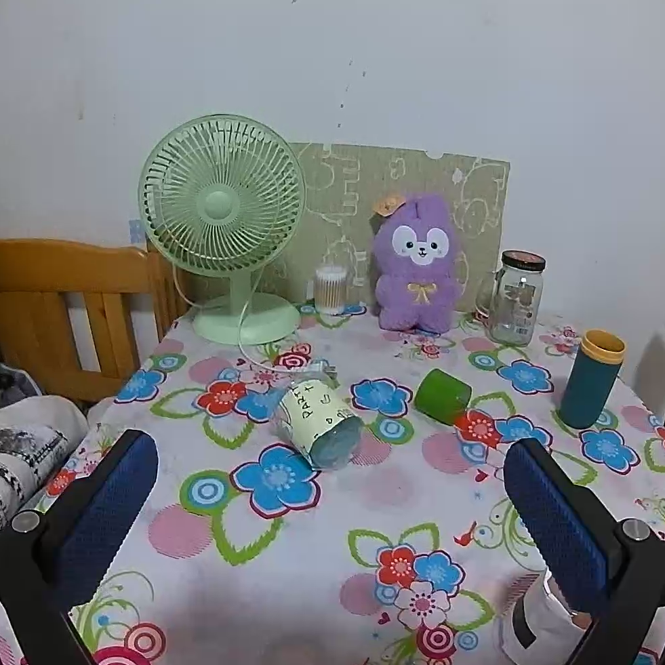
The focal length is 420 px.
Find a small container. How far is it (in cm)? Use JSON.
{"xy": [518, 295], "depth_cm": 58.2}
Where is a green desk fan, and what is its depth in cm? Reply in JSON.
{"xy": [220, 185], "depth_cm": 46.9}
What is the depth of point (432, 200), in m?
0.658
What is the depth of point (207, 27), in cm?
56.3
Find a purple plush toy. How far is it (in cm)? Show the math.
Pixel: (416, 243)
Edges: (413, 196), (419, 326)
Size in pixels = sqrt((419 - 413)^2 + (326 - 196)^2) = 130 px
True size: about 21.3 cm
Depth = focal length * true size / size in pixels = 420 * 21.3 / 130 = 68.8 cm
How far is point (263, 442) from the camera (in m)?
0.408
